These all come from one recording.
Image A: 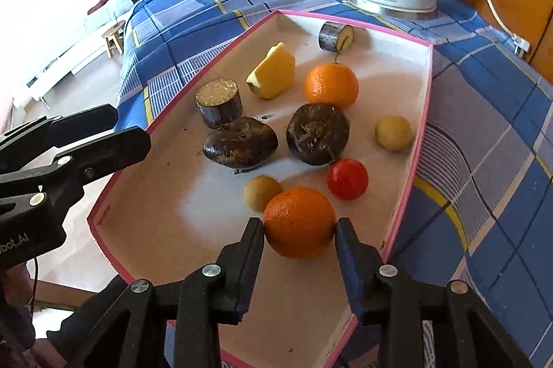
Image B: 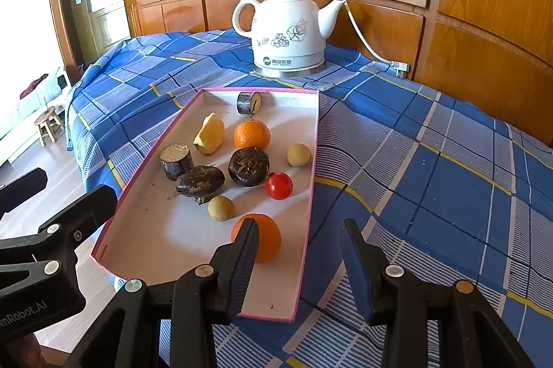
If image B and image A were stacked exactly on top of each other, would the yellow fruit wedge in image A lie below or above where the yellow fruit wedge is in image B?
Above

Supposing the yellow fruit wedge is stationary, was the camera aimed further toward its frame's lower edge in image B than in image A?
No

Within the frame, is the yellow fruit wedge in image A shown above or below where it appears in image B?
Above

